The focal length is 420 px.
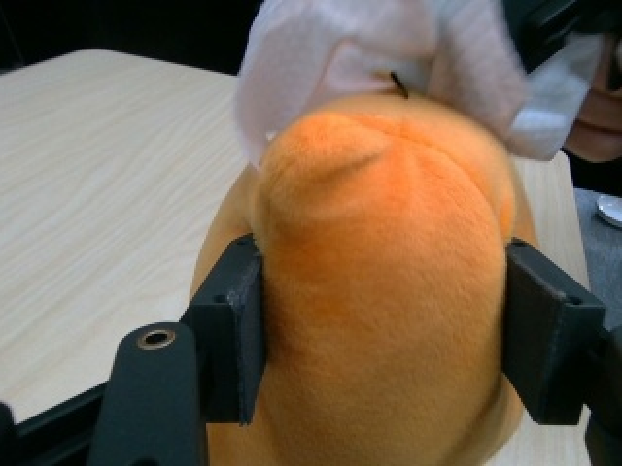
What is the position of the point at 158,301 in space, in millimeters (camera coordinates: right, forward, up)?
(-85, 241, -39)

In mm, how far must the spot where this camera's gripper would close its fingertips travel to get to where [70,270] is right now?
215

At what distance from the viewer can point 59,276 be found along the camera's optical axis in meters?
0.254

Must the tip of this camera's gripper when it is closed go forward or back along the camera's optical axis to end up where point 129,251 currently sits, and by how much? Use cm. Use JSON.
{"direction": "forward", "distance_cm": 15.9}

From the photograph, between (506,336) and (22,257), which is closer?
(506,336)

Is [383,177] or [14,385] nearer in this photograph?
[383,177]

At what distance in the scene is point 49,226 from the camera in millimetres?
288

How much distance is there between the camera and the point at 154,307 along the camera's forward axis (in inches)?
9.37

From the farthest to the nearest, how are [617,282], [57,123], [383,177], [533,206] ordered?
[617,282], [57,123], [533,206], [383,177]

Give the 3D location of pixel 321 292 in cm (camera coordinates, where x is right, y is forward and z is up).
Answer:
(0.2, 7.9, -1.1)

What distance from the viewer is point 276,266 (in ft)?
0.273

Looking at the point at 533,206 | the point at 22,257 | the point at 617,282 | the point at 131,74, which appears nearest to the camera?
the point at 22,257

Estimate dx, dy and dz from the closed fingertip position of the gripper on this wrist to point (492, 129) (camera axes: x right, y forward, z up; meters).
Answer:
(0.033, 0.000, 0.036)

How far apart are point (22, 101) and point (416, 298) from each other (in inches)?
19.24

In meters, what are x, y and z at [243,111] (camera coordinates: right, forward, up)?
(-0.018, 0.117, 0.033)

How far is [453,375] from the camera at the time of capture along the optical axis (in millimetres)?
78

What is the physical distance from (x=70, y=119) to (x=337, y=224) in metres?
0.415

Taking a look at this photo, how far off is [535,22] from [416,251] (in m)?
0.071

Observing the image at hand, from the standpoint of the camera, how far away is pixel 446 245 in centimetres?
7.4

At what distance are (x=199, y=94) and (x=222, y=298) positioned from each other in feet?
1.446

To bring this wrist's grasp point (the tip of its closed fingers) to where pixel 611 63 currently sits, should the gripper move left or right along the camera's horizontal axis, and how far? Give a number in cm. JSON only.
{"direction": "right", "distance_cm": 7.8}

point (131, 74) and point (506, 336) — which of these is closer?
point (506, 336)

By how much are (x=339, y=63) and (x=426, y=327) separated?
0.069 meters

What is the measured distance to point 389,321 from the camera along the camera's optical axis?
7.6 centimetres

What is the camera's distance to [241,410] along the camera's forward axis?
0.237 feet

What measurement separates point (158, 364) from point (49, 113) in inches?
17.29

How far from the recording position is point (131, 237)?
11.09 inches
